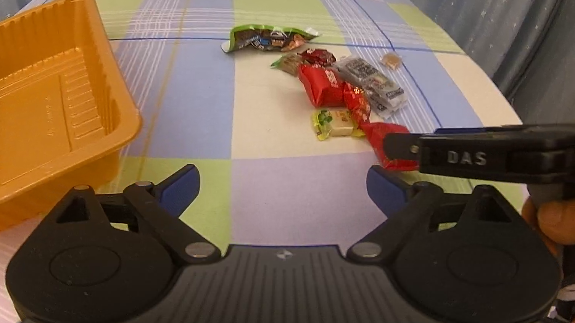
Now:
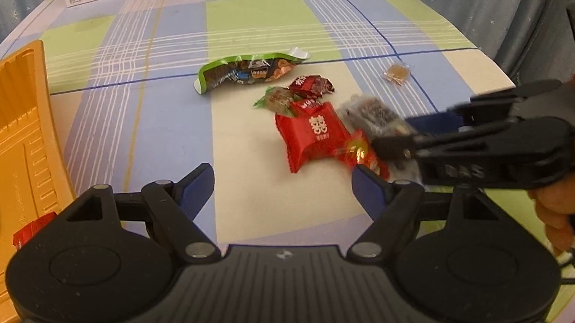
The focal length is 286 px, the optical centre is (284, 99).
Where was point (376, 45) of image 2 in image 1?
[376, 38]
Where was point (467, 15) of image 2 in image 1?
[468, 37]
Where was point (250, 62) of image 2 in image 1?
[271, 31]
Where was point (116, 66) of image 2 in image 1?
[152, 25]
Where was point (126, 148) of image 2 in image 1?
[159, 84]
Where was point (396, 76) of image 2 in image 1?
[389, 62]
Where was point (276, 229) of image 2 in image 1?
[281, 153]
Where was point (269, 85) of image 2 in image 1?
[284, 53]
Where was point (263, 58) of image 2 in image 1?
[282, 31]
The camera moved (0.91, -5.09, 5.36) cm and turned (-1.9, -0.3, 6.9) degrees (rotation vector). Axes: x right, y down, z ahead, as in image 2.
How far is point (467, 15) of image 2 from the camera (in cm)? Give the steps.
Same point in image 1: (468, 37)
Lens distortion: too large to triangulate
Estimated depth ≈ 91.7 cm
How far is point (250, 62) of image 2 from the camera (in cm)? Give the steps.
Same point in image 1: (271, 31)
Lens distortion: small
With the camera's turn undone = (271, 31) rotated by (1.9, 0.3, -6.9) degrees = (264, 23)
Parallax in y = 23 − 62 = -39 px
Pixels from centre = 23 − 99 = -76 px
Depth = (focal length × move down − pixels from centre × move ahead) ÷ parallax = (286 × (-5.09) − (-76) × 5.36) ÷ (-39) = (-1455.74 − (-407.36)) ÷ (-39) = -1048.38 ÷ (-39) = 26.9 cm
